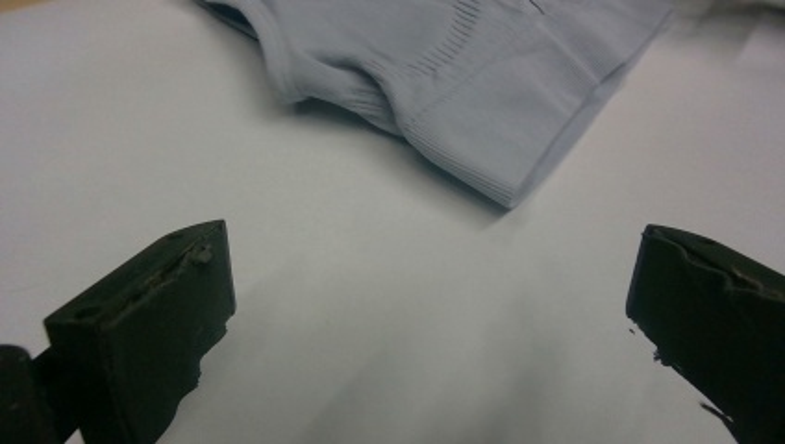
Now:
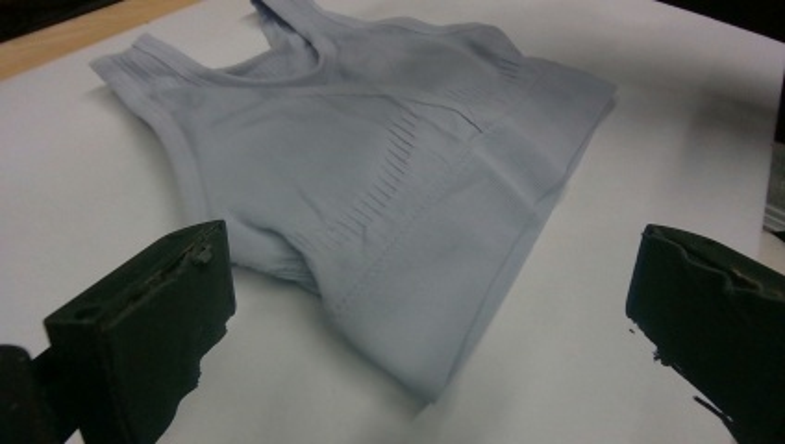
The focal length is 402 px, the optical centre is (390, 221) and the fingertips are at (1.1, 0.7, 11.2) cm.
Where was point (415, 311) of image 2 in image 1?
[486, 134]
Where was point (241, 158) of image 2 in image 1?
[317, 17]
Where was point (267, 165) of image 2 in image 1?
[341, 23]
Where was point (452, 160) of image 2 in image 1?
[517, 28]
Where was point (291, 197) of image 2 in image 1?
[365, 44]
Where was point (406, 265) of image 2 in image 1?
[476, 101]
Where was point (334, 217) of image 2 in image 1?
[405, 61]
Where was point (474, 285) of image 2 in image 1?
[540, 134]
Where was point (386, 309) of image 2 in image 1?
[459, 127]
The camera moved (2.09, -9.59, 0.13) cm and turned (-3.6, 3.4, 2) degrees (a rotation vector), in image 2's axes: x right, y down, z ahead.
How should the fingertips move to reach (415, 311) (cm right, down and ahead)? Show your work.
In image 1: (486, 134)
Lens distortion: small
With the camera's turn undone = (486, 134) rotated by (3.6, -3.4, -2) degrees = (459, 105)
Parallax in y = 105 - 311 = -206 px
Pixels from centre = 105 - 221 = -116 px
Depth = (focal length * move down - pixels from centre * move ahead) / parallax = (402 * (-9.59) - (-116) * 0.13) / (-206) = (-3855.18 - (-15.08)) / (-206) = -3840.1 / (-206) = 18.6 cm
Right of the camera = (x - centre x) * depth / focal length = (415 - 390) * 18.6 / 402 = 1.2 cm
Down from the camera = (y - centre y) * depth / focal length = (311 - 221) * 18.6 / 402 = 4.2 cm
From the fingertips = (right, down, depth) - fingertips = (1.2, 4.2, 18.6) - (1.1, 0.7, 11.2) = (0.1, 3.5, 7.4) cm
Between the fingers? no
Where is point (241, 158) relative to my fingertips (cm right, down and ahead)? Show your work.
In image 1: (317, 17)
Lens distortion: small
With the camera's turn undone = (317, 17) rotated by (3.6, -3.4, -2) degrees = (281, -16)
Parallax in y = -16 - 158 = -174 px
Pixels from centre = -16 - 221 = -237 px
Depth = (focal length * move down - pixels from centre * move ahead) / parallax = (402 * (-9.59) - (-237) * 0.13) / (-174) = (-3855.18 - (-30.81)) / (-174) = -3824.37 / (-174) = 22.0 cm
Right of the camera = (x - centre x) * depth / focal length = (241 - 390) * 22.0 / 402 = -8.2 cm
Down from the camera = (y - centre y) * depth / focal length = (158 - 221) * 22.0 / 402 = -3.4 cm
From the fingertips = (right, down, depth) - fingertips = (-8.2, -3.4, 22.0) - (1.1, 0.7, 11.2) = (-9.3, -4.1, 10.8) cm
Between the fingers? no
